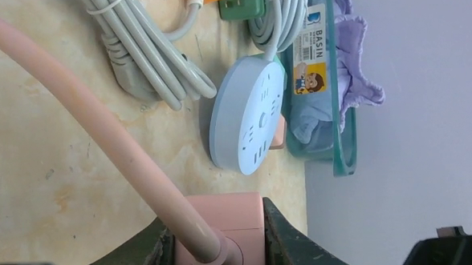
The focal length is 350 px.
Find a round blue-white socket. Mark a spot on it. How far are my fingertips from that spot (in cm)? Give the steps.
Where the fingertips would meet: at (220, 202), depth ≈ 14.9 cm
Round blue-white socket: at (246, 110), depth ≈ 28.1 cm
Forward = object depth − fingertip depth = 28.1 − 14.9 = 13.2 cm
Right of the fingertips ≈ 2.1 cm
Down from the fingertips ≈ -5.8 cm
Straight-line distance = √(forward² + right² + down²) = √(13.2² + 2.1² + (-5.8)²) = 14.6 cm
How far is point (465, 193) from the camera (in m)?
0.61
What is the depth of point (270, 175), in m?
0.47
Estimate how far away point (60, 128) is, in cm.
17.9
